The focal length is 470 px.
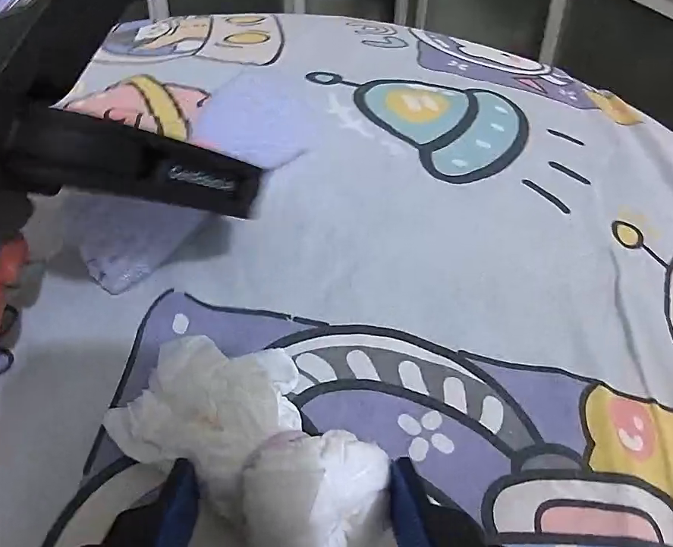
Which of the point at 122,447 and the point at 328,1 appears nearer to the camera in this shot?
the point at 122,447

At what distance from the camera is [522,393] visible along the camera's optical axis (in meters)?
0.155

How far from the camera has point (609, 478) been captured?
5.15 inches

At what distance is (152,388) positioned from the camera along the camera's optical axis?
5.19 inches

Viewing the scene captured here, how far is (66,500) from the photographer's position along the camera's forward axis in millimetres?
113

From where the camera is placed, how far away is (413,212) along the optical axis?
227 millimetres

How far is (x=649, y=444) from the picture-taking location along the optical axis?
5.49 inches

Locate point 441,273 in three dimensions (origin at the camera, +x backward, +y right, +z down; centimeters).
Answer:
(-19.6, 4.5, -0.1)

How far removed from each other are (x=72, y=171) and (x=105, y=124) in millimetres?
15

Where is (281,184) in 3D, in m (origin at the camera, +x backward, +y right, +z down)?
(-0.235, -0.027, -0.046)

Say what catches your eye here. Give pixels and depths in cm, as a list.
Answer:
- counter [560, 282]: 20.0 cm
- tissue [264, 449]: 10.7 cm

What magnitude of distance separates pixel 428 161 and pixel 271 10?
4.665 feet

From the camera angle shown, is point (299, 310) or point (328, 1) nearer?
point (299, 310)

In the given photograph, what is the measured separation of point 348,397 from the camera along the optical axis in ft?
0.492

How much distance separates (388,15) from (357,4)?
13.6 cm

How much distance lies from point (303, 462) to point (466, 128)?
0.268 m

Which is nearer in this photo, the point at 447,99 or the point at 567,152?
the point at 567,152

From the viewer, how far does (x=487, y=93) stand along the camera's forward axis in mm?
361
